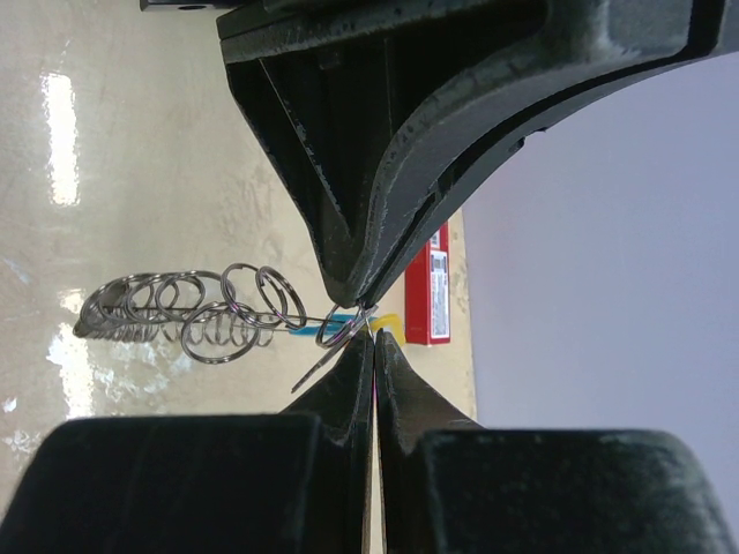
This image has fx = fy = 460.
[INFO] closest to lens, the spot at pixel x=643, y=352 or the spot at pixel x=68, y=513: The spot at pixel x=68, y=513
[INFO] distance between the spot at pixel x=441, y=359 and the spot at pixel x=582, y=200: 30 cm
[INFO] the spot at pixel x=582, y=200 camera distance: 61 cm
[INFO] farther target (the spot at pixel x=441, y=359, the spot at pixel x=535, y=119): The spot at pixel x=441, y=359
